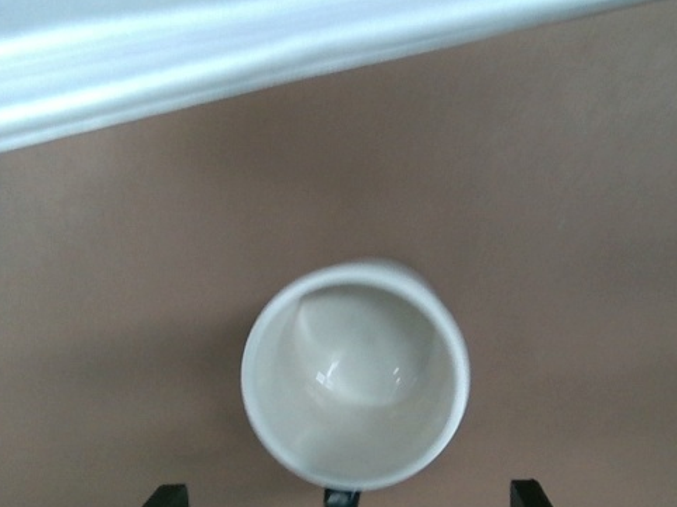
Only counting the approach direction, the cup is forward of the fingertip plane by 13.9 cm.
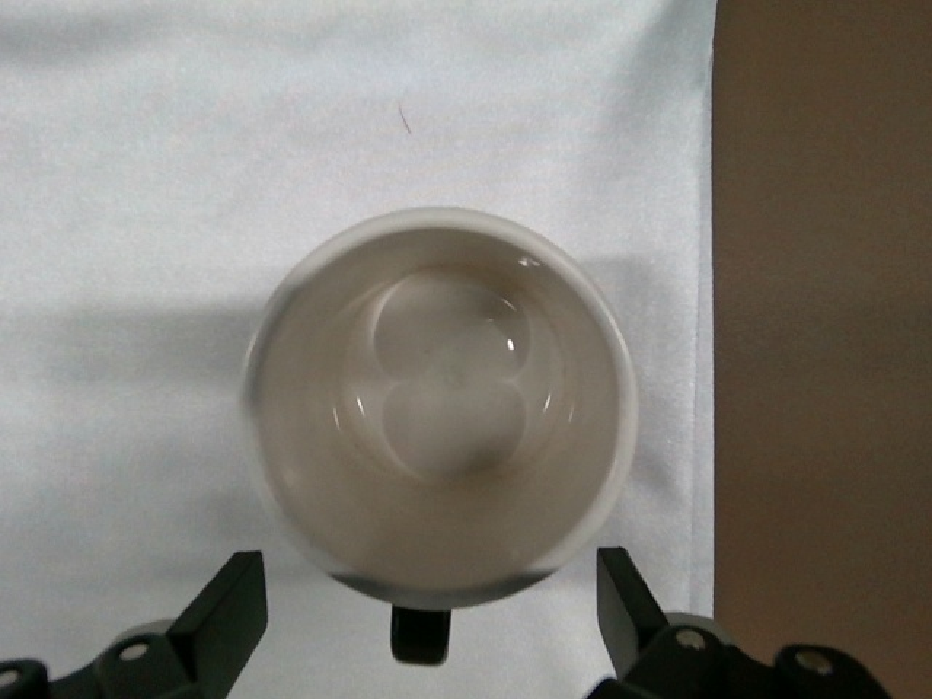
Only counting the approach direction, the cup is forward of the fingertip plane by 5.7 cm.
